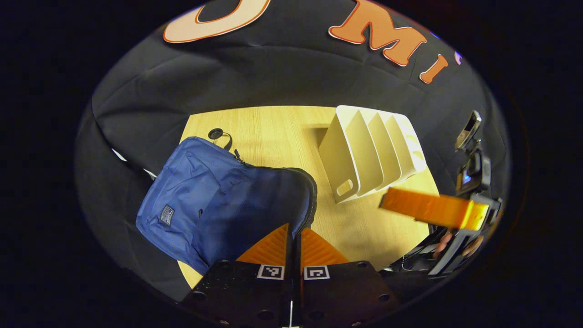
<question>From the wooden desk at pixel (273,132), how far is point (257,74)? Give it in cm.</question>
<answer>~24.5 cm.</answer>
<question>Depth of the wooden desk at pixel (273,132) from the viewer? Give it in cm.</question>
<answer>~52.1 cm.</answer>
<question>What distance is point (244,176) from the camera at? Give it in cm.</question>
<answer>~32.0 cm.</answer>
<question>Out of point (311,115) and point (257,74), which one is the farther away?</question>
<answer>Point (311,115).</answer>
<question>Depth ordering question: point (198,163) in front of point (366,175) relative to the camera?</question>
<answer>Yes.</answer>
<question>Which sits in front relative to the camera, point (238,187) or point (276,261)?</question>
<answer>Point (276,261).</answer>
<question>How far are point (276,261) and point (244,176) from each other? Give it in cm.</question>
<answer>~26.3 cm.</answer>
